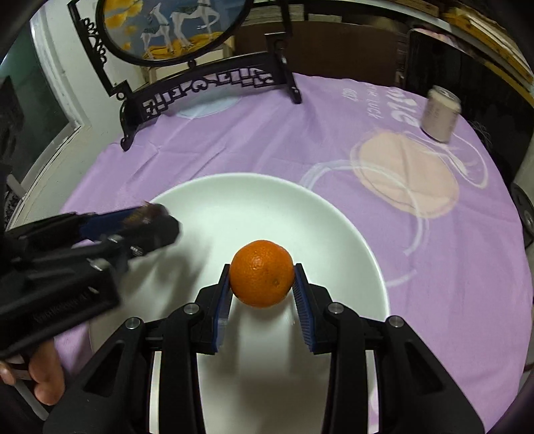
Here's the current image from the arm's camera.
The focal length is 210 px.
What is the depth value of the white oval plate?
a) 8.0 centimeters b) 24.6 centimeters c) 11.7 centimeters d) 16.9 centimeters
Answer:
c
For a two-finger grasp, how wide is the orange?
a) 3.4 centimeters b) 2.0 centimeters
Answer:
a
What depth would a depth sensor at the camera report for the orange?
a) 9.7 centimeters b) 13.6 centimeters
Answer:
a
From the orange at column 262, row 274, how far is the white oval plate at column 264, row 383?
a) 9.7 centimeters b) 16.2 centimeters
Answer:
a
